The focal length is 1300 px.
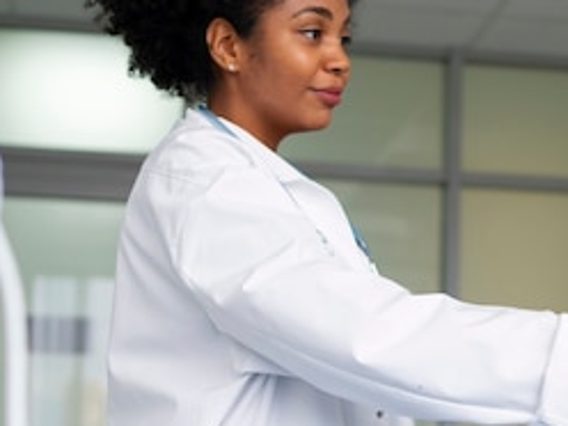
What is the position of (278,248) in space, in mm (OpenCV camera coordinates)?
(-5, 36, 1317)

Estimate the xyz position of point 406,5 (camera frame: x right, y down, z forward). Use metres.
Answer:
(0.46, -0.77, 4.89)

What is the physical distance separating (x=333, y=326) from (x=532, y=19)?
156 inches

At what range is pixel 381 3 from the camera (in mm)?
4881

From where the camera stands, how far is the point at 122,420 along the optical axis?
4.87ft

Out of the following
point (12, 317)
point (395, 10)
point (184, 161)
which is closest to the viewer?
point (12, 317)

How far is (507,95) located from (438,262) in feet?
2.52

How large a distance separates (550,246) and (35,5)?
7.35ft

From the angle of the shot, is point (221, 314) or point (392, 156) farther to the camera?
point (392, 156)

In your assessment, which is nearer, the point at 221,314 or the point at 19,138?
the point at 221,314

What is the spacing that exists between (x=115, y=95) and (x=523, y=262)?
5.76ft

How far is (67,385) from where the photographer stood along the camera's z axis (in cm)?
489

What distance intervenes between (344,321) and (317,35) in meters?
0.55

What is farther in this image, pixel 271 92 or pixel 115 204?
pixel 115 204

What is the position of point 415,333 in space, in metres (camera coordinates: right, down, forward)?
(0.12, 0.11, 1.22)

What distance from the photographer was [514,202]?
5.30 m

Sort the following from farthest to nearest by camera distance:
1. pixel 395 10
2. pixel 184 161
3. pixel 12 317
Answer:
1. pixel 395 10
2. pixel 184 161
3. pixel 12 317

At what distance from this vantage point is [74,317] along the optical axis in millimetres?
4938

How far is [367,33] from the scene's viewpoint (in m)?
5.21

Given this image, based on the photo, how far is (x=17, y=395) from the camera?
53cm

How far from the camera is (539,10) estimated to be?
193 inches

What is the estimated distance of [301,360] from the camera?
127 cm

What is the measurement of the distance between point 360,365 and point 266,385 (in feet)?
0.68
